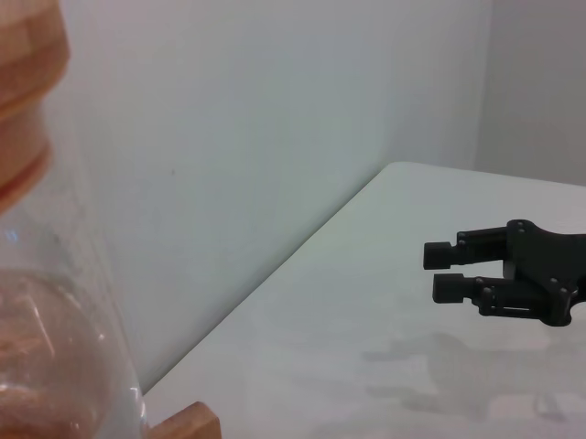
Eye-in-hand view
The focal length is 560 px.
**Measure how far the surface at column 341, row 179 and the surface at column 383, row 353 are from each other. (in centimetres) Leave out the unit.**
26.2

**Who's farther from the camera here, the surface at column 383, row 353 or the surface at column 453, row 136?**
surface at column 453, row 136

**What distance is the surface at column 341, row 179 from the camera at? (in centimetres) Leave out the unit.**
67.5

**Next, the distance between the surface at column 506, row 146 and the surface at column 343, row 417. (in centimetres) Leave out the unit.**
87.7

